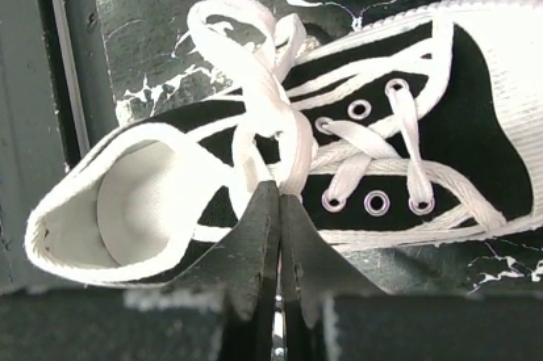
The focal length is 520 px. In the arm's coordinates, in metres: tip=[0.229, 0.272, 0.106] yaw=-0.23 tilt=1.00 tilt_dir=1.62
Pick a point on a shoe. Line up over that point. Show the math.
Shoe: at (471, 118)
Going straight down, the gripper lands at: (279, 205)
Gap right in the image ≈ 0.051 m
Gap up in the image ≈ 0.027 m
Image right, in the arm's axes = (cos(yaw), sin(yaw)) = (cos(-0.23), sin(-0.23)) = (0.974, -0.228)
Image up, in the arm's axes = (-sin(yaw), cos(yaw)) = (0.228, 0.974)
Move = gap right * image right + gap up * image up = 0.051 * (0.974, -0.228) + 0.027 * (0.228, 0.974) = (0.056, 0.015) m
Goal = tip + move = (0.229, 0.272) + (0.056, 0.015) = (0.285, 0.287) m
Length of the move = sqrt(0.056^2 + 0.015^2) = 0.058 m
Already lined up (within 0.02 m)? 0.058 >= 0.02, so no
